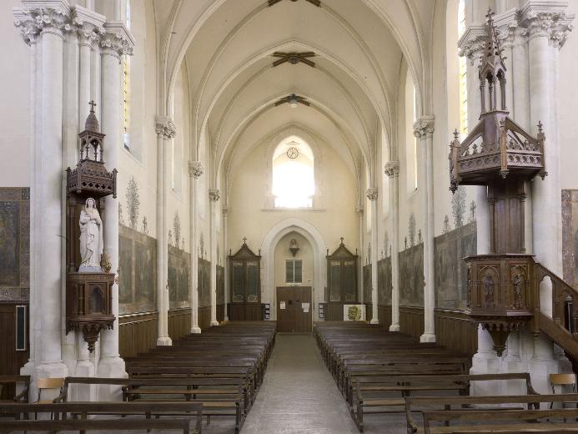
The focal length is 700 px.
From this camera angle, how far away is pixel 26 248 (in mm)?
11913

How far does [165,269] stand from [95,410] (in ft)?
38.5

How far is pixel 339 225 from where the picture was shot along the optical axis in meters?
36.7

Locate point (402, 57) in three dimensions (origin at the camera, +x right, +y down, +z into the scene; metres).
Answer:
(3.76, -5.29, 23.04)

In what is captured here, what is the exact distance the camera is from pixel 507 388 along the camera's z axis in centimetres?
1115

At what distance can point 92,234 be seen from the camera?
37.5 feet

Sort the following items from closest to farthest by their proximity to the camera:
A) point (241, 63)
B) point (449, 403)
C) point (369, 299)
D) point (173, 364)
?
point (449, 403), point (173, 364), point (241, 63), point (369, 299)

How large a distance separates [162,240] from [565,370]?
11398mm

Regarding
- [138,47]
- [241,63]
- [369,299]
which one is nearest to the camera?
[138,47]

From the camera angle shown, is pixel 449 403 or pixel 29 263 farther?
pixel 29 263

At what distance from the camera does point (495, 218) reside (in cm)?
1145

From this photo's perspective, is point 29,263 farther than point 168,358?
No

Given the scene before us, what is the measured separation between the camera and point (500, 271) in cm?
1060

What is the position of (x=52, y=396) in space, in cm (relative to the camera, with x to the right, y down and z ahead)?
(-371, 283, 1096)

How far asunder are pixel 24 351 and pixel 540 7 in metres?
10.3

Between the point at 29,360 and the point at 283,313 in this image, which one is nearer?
the point at 29,360

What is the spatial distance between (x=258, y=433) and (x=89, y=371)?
3.25 meters

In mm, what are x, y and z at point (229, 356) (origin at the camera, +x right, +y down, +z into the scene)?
(-1260, 2973, 14813)

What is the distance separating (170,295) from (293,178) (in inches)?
707

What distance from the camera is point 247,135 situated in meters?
35.4

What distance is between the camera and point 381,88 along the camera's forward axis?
24.4 metres

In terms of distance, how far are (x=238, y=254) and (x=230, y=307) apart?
108 inches

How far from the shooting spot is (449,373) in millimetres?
12294
